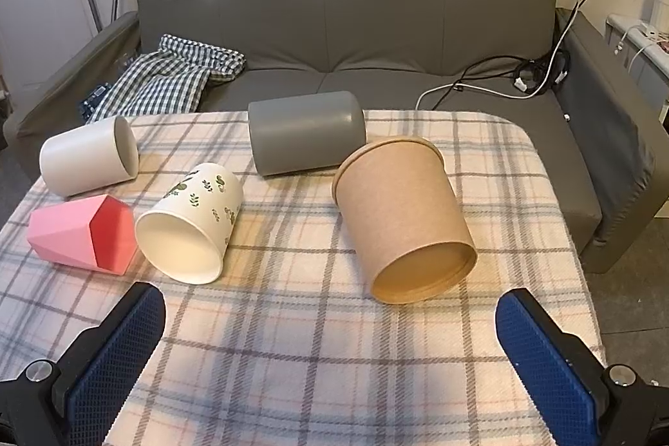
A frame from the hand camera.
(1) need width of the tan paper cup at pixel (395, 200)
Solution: 7.2 centimetres or so.
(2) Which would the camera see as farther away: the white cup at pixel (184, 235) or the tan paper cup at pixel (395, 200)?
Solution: My answer is the white cup.
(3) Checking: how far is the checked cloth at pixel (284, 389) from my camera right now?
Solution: It's 22.3 centimetres away.
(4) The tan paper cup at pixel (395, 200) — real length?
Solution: I'd say 11.7 centimetres.
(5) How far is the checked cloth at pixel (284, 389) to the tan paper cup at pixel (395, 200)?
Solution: My estimate is 13.9 centimetres.
